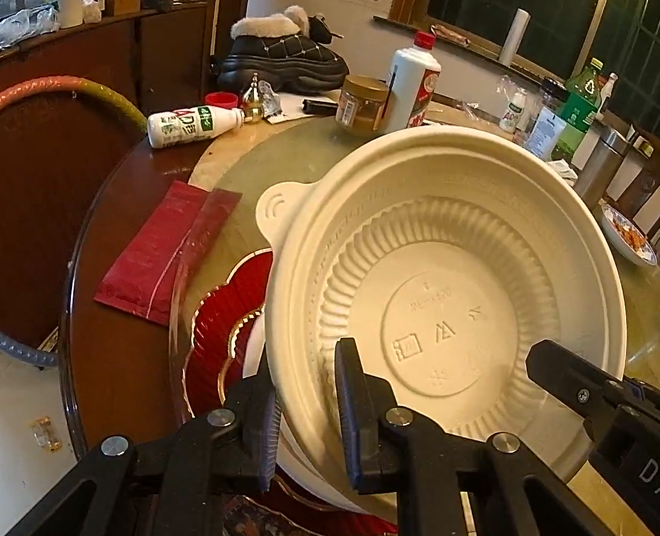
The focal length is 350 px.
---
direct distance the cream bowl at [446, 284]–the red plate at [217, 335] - 12.4 centimeters
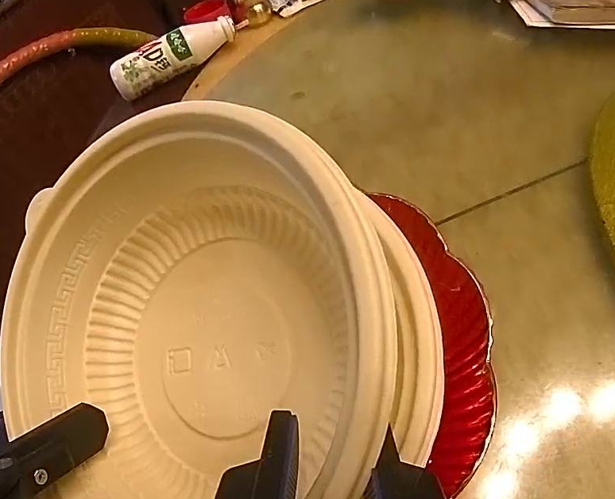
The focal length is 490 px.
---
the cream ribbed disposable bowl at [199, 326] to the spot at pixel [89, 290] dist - 4.9 centimeters
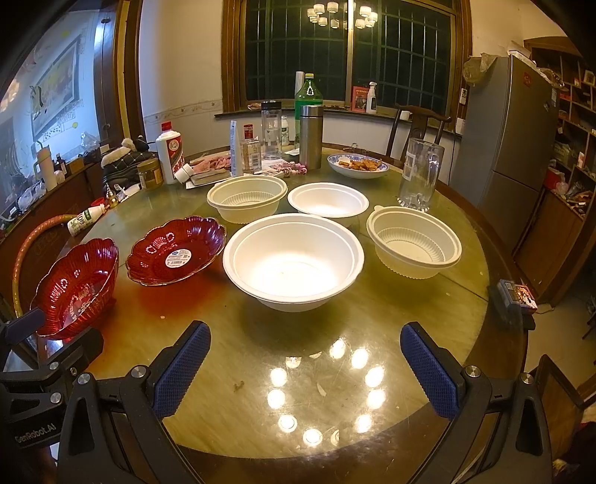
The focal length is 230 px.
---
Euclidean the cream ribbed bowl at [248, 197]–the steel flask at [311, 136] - 28.2 centimeters
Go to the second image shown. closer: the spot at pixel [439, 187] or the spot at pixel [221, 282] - the spot at pixel [221, 282]
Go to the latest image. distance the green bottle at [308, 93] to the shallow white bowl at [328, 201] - 54.9 centimeters
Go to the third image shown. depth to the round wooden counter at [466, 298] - 31.0 centimeters
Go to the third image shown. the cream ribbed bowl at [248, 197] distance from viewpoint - 46.0 centimeters
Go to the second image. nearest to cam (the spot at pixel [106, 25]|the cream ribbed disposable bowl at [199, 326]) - the cream ribbed disposable bowl at [199, 326]
